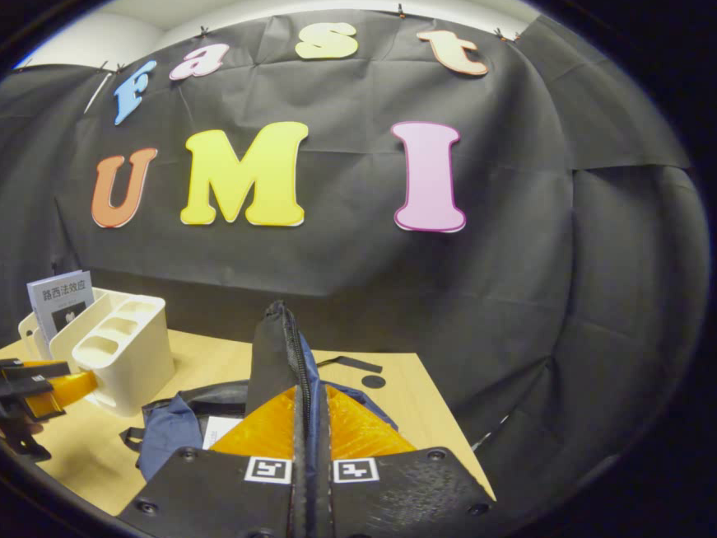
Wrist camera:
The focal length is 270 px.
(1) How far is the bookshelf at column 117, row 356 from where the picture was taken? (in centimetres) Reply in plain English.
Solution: Relative to the camera, the bookshelf at column 117, row 356 sits at a depth of 27.0 centimetres.
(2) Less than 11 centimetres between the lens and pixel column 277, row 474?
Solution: Yes
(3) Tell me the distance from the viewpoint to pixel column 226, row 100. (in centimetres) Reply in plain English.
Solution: The depth of pixel column 226, row 100 is 58.1 centimetres.
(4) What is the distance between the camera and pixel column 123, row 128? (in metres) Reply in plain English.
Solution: Pixel column 123, row 128 sits 0.578 metres from the camera.
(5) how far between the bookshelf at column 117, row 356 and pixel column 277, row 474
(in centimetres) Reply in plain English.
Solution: As the crow flies, the bookshelf at column 117, row 356 to pixel column 277, row 474 is 41.7 centimetres.
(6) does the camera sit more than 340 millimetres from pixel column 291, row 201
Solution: Yes
